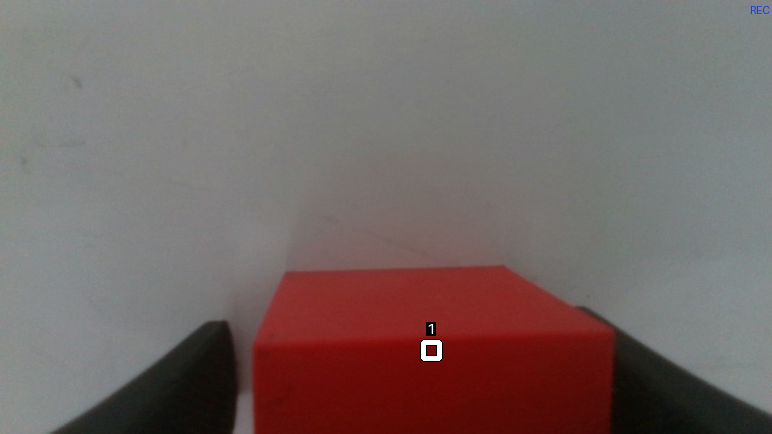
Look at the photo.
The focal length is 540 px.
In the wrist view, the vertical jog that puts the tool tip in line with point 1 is 2.1 cm up.
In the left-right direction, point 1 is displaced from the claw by 0.2 cm right.
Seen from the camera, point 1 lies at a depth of 8.3 cm.
